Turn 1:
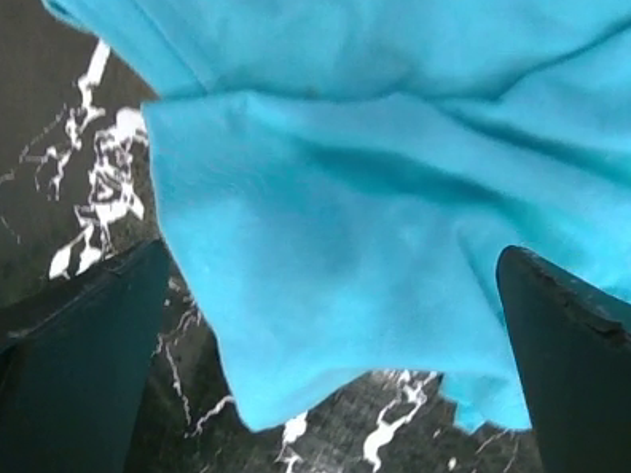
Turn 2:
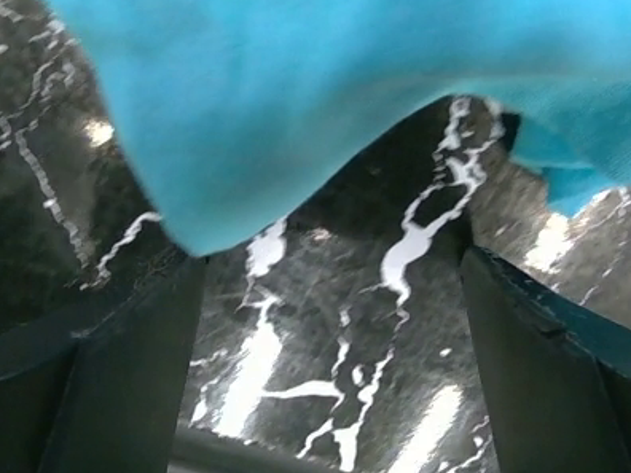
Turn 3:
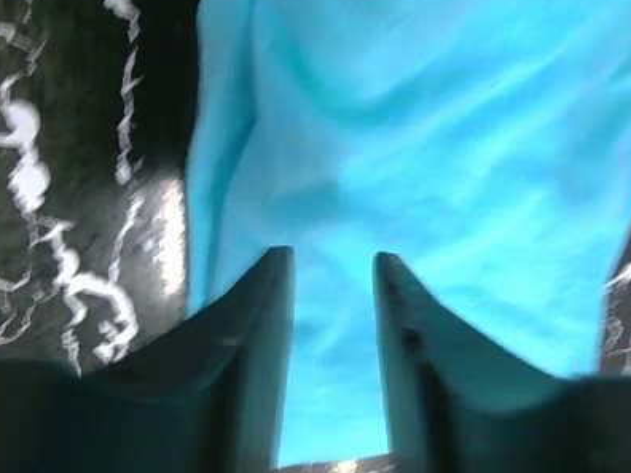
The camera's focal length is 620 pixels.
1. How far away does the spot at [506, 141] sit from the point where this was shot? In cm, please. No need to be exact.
Approx. 19 cm
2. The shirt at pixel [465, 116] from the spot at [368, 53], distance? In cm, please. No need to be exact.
Approx. 4 cm
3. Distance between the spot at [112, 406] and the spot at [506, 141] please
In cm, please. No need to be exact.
Approx. 17 cm
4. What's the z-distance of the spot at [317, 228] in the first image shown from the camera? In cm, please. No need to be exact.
Approx. 20 cm
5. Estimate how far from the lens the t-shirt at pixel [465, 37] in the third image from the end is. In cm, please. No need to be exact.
Approx. 19 cm
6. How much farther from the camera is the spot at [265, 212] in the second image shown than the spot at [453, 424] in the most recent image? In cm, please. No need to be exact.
7 cm
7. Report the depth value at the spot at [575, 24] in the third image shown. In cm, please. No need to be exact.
Approx. 17 cm
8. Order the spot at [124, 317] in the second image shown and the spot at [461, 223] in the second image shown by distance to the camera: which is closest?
The spot at [124, 317] in the second image shown
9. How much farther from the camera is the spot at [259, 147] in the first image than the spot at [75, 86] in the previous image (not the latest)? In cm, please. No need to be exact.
7 cm
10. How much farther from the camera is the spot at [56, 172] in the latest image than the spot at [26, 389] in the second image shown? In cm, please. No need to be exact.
9 cm
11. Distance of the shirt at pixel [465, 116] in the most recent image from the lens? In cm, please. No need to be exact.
Approx. 17 cm
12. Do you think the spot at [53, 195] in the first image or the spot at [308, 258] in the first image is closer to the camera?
The spot at [308, 258] in the first image
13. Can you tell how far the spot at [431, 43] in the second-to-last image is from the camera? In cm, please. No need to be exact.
Approx. 10 cm
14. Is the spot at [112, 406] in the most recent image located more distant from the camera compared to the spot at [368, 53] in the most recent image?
Nope
